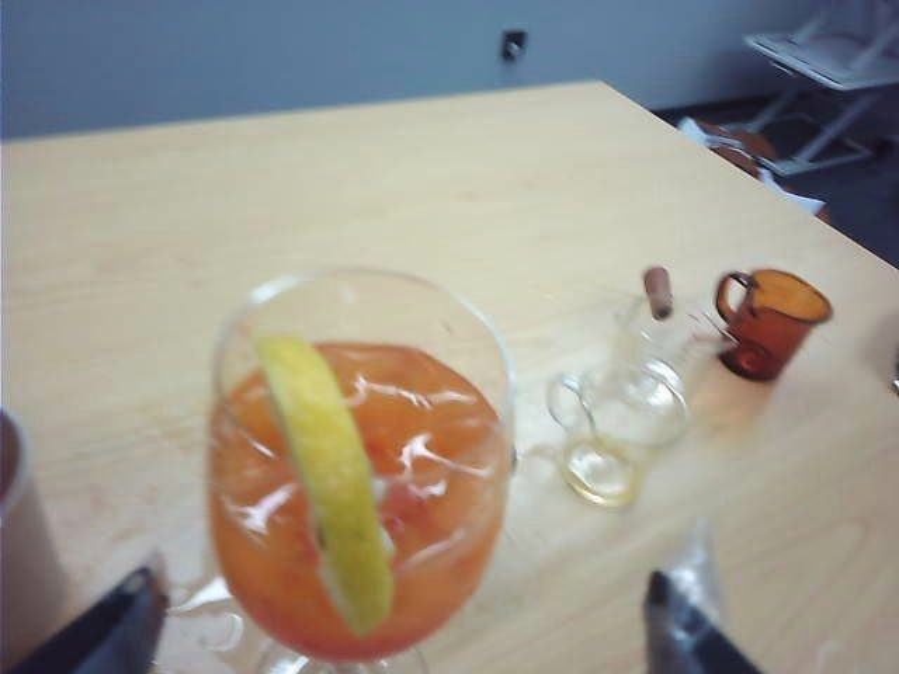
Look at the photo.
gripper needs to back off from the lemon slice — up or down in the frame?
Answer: down
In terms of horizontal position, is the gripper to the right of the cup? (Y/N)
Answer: N
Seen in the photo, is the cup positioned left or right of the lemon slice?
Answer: right
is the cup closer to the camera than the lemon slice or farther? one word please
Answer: farther
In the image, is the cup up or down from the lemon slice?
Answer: up
